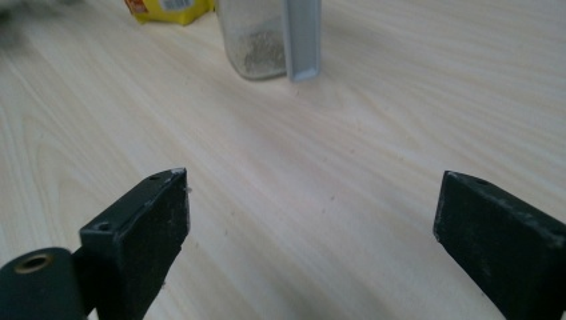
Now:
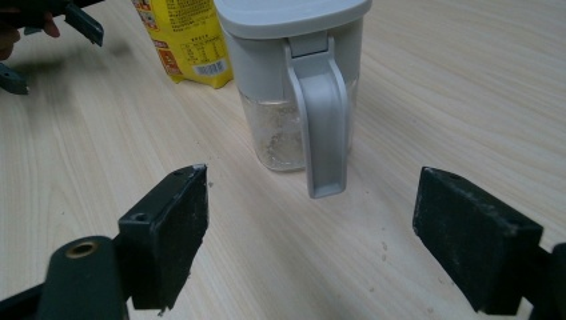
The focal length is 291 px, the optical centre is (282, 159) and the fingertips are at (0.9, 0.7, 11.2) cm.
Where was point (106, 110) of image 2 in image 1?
[68, 49]
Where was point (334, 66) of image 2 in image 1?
out of view
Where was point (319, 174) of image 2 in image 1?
[298, 58]
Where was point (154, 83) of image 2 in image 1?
[117, 25]
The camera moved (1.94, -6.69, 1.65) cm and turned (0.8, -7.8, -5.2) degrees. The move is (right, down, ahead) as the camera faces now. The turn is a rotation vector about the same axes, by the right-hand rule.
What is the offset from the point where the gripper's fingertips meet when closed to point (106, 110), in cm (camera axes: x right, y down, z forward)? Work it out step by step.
Same point in image 1: (68, 49)
Lens distortion: small
Without the rotation = (68, 49) rotated by (-0.8, 7.8, 5.2) degrees = (134, 47)
Parallax in y = 47 - 110 = -63 px
Pixels from centre = 47 - 159 = -112 px
Depth = (focal length · move down - pixels from centre · move ahead) / parallax = (291 · (-6.69) - (-112) · 1.65) / (-63) = (-1946.79 - (-184.8)) / (-63) = -1761.99 / (-63) = 28.0 cm
Right of the camera ≈ -17.2 cm
Down from the camera ≈ -4.8 cm
Offset = (right, down, depth) - fingertips = (-17.2, -4.8, 28.0) - (0.9, 0.7, 11.2) = (-18.1, -5.5, 16.8) cm
Would closing now pinch that exact spot? no
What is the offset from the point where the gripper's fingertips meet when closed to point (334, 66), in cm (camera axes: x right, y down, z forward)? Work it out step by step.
Same point in image 1: out of view, so can't triangulate
Estimated depth ≈ 13.3 cm
Right of the camera = (x - centre x) · depth / focal length = (334 - 282) · 13.3 / 291 = 2.4 cm
Down from the camera = (y - centre y) · depth / focal length = (66 - 159) · 13.3 / 291 = -4.3 cm
Offset = (right, down, depth) - fingertips = (2.4, -4.3, 13.3) - (0.9, 0.7, 11.2) = (1.5, -5.0, 2.1) cm
Would closing now pinch that exact spot? no
